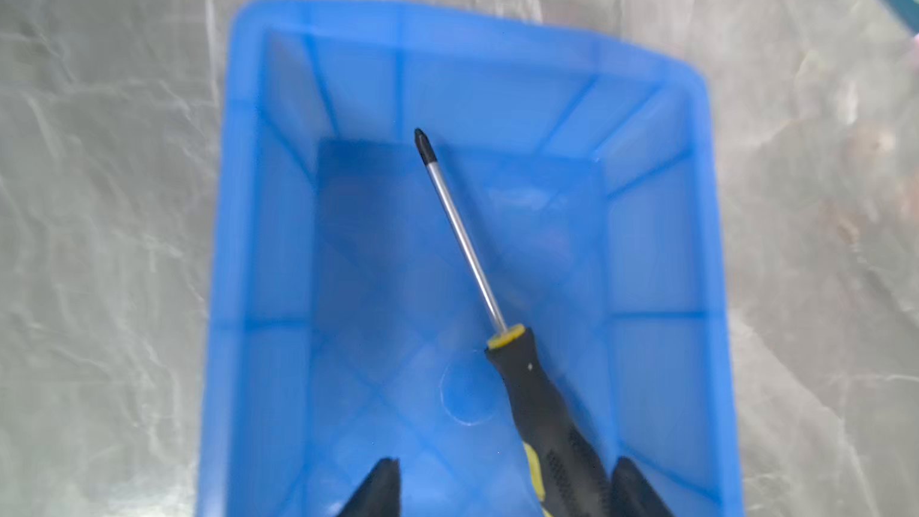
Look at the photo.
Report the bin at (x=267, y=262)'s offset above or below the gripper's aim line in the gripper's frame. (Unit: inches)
Up by 1.5 inches
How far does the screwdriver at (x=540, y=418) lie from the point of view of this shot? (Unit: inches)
~5.7 inches
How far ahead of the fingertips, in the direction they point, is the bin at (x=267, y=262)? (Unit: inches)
~1.2 inches
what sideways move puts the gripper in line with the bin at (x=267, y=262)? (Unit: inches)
Left by 2.4 inches
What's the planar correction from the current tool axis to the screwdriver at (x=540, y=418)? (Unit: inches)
Right by 0.5 inches and down by 1.1 inches
